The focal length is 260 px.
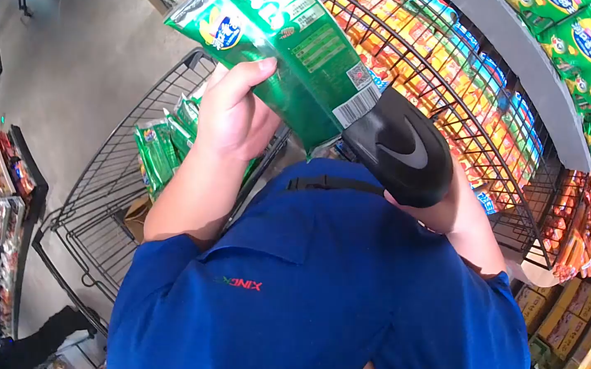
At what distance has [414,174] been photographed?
18.5 centimetres

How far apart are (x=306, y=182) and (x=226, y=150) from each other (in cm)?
14.4

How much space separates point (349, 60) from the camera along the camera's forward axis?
19.1 centimetres

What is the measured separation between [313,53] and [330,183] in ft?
0.612

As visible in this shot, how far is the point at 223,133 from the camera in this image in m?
0.206

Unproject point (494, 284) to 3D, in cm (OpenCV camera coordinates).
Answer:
(25.0, 12.1, 22.5)

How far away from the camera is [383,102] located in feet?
0.633

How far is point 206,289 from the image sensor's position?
0.602 ft

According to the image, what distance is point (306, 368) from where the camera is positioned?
13.1cm

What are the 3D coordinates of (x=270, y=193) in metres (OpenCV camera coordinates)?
(-0.033, 0.013, 0.338)

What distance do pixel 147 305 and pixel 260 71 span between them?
0.209 m

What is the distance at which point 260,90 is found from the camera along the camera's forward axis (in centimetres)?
21.3

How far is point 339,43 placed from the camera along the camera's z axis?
18.0cm

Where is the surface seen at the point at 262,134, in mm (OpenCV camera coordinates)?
(-31, -48, 239)

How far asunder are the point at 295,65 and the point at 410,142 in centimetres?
10.8

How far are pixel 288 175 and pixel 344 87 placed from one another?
0.633ft

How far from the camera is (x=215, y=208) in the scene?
0.278 meters
